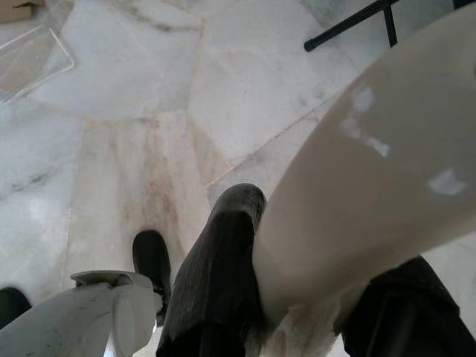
For the marble floor at (148, 111) and point (425, 226), whose distance to the camera is larger? -> marble floor at (148, 111)
For point (53, 183) and the cream plastic handle at (386, 172), whose distance to the camera is larger? -> point (53, 183)
How far apart are the cream plastic handle at (386, 172) and the marble floor at (148, 111) in real space, point to point (cm)? -> 67.1
In the actual world, point (53, 183) is how far from point (36, 188) (cm)? -> 3.4
Q: distance between point (425, 226) and point (194, 188) (cm)? -> 62.9
Need depth of point (51, 117) from the camera. [cm] -> 65.3
For this image, determine the depth of point (162, 111). [cm] -> 68.7
